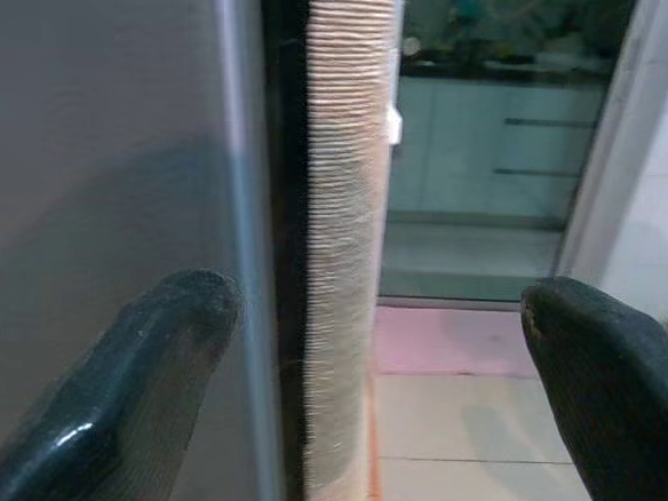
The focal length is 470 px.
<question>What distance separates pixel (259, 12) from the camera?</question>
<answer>Roughly 10.9 centimetres</answer>
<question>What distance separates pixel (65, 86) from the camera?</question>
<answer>Roughly 11.3 centimetres</answer>
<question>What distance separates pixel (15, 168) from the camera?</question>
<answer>Roughly 12.3 centimetres</answer>
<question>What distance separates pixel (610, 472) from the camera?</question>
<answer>Roughly 6.8 centimetres</answer>
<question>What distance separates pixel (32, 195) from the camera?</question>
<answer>Roughly 12.7 centimetres</answer>
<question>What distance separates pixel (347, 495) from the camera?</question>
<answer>Roughly 21.7 centimetres</answer>
